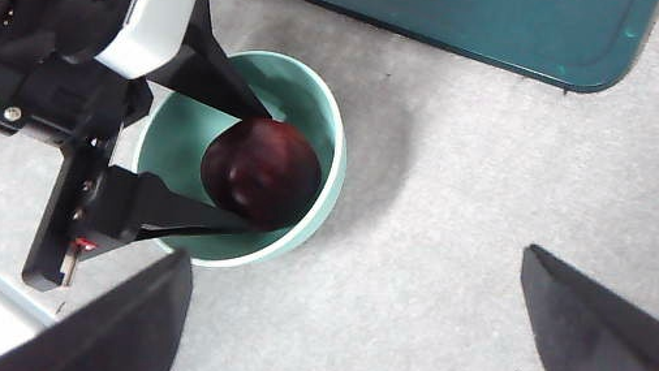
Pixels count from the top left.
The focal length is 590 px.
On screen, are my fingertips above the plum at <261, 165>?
No.
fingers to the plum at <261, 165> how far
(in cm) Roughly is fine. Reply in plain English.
Distance from the fingertips to the plum at <261, 165>: 18 cm.
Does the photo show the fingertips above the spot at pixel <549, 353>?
Yes.
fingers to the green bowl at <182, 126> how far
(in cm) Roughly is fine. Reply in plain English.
Distance from the fingertips to the green bowl at <182, 126>: 26 cm.
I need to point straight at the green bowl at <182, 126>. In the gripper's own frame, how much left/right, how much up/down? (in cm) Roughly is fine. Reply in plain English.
It's 11 cm left and 6 cm down.
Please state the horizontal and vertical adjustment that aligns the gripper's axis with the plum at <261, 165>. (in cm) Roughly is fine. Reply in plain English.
Move 5 cm left and 6 cm down.
